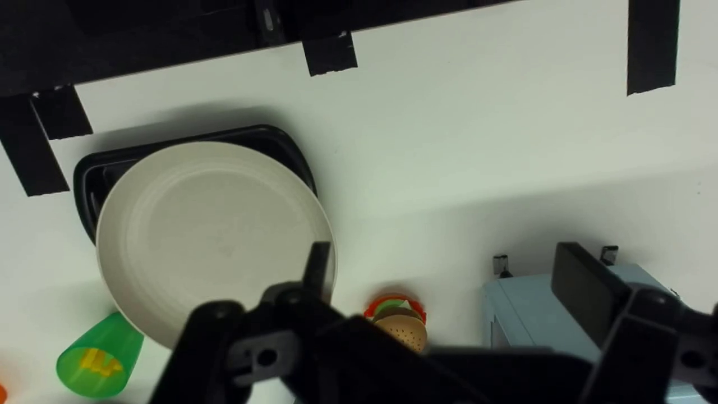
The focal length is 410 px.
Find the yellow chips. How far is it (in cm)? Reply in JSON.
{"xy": [100, 362], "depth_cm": 48.7}
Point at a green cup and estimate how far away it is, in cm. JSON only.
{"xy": [118, 331], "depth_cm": 49.0}
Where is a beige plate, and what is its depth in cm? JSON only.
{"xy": [219, 235], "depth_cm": 46.4}
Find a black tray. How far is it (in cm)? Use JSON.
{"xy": [272, 140], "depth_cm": 41.9}
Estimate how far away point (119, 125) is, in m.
0.43
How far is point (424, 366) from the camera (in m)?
0.08
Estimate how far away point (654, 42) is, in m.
0.41
